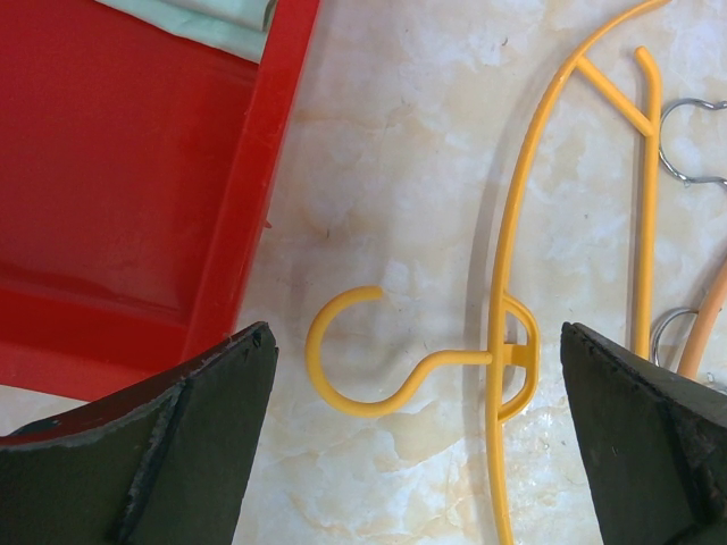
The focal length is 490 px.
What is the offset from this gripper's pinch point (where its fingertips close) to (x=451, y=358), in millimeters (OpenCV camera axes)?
(25, 21, 79)

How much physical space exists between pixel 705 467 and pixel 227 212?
150 millimetres

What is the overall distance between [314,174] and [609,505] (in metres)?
0.194

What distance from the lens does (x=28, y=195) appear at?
0.242 metres

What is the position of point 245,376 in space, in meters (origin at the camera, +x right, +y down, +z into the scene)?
(-0.029, 0.026, 0.127)

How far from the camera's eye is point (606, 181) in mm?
254

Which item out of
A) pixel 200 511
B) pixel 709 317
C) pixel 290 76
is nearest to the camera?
pixel 200 511

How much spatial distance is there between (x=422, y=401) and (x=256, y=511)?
0.096 meters

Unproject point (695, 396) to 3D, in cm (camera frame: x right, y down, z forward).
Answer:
(6.1, 2.3, 8.3)

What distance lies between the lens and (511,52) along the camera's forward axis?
255mm

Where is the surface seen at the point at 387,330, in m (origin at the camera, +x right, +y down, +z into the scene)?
(0.013, 0.030, 0.248)

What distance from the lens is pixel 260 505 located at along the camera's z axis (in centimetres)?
24.4

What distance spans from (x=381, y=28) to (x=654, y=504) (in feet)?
0.799

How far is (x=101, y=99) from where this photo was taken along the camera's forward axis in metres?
0.244

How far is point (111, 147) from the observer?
24.4 centimetres

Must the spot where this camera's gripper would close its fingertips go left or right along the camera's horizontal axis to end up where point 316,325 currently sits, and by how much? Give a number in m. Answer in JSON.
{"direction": "left", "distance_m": 0.037}

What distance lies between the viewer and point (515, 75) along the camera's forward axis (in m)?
0.255

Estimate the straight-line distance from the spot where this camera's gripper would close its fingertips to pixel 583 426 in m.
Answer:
0.053

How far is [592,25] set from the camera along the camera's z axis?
0.844 ft

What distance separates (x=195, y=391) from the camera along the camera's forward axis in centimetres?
10.1

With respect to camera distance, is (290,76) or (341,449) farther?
(341,449)

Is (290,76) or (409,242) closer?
(290,76)

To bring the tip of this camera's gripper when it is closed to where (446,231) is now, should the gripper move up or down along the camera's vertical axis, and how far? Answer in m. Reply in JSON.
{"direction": "up", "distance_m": 0.041}

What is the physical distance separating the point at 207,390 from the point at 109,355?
87mm

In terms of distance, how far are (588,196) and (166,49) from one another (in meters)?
0.226

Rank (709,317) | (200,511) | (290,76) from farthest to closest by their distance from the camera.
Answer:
(709,317) → (290,76) → (200,511)
